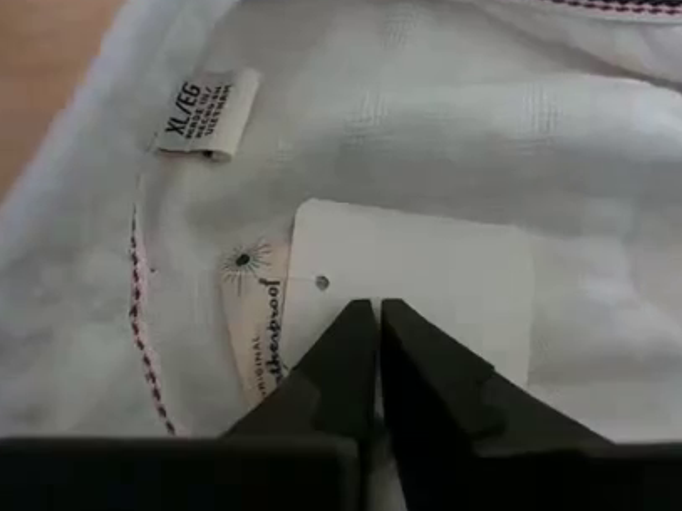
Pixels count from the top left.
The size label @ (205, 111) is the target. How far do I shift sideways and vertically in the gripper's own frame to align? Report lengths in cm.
3.5 cm left and 4.0 cm up.
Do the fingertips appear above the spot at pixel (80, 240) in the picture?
No.
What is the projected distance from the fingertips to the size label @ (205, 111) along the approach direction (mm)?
17 mm.
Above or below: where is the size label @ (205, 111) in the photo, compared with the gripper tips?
Above.
